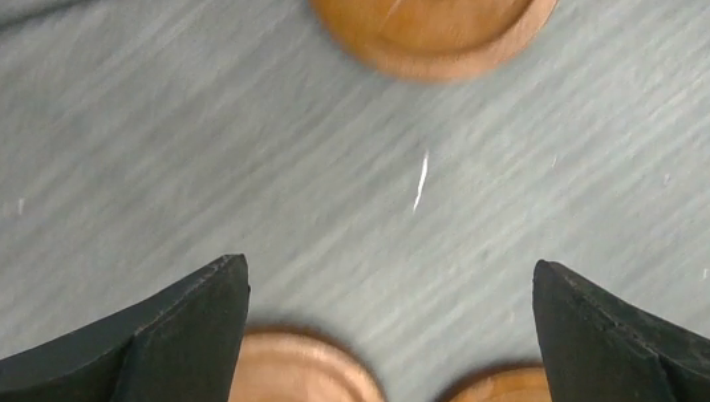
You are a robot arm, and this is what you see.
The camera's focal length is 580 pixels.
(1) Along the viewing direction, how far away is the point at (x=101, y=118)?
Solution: approximately 25.0 centimeters
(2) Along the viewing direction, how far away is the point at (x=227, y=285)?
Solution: approximately 13.6 centimeters
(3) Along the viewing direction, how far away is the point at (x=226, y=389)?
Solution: approximately 13.6 centimeters
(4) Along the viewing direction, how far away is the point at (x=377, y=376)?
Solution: approximately 27.8 centimeters
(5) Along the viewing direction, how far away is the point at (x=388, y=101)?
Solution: approximately 24.7 centimeters
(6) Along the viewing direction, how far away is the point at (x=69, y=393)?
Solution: approximately 7.2 centimeters
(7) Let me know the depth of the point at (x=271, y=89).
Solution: approximately 24.7 centimeters
